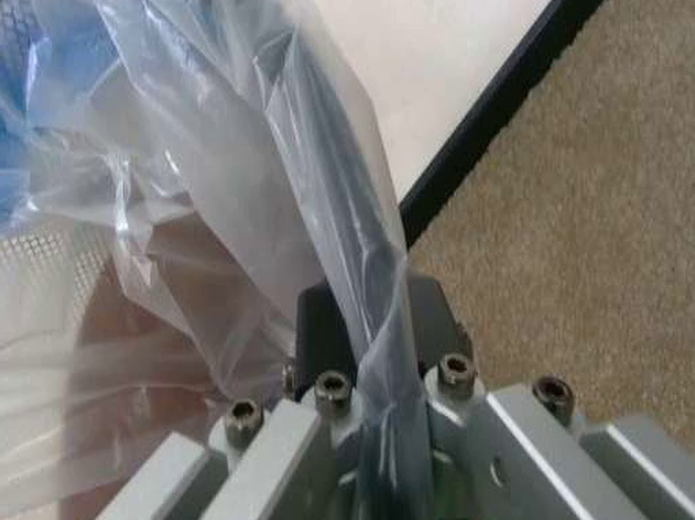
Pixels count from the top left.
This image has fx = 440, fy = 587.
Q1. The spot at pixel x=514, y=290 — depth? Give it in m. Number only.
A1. 0.466

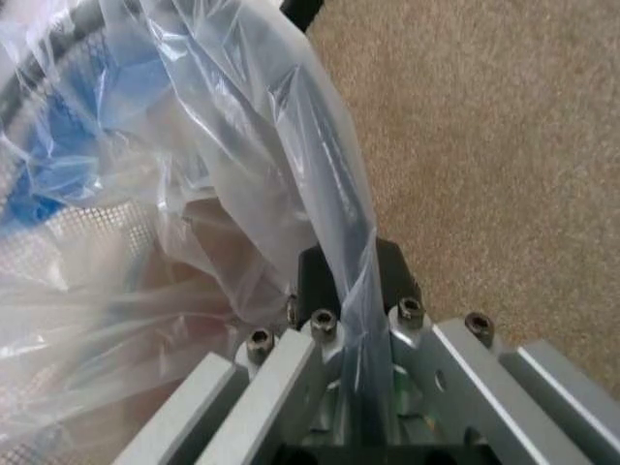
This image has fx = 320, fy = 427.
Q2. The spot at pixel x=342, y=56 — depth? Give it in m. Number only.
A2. 0.416

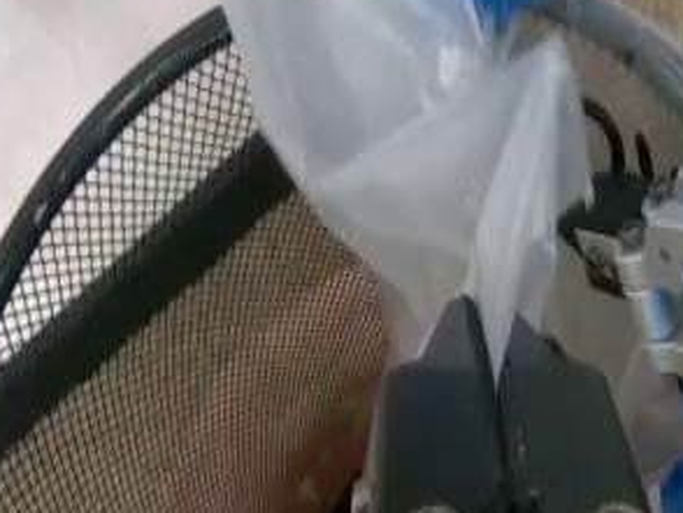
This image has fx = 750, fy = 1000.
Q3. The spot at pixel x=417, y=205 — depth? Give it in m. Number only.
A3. 0.158

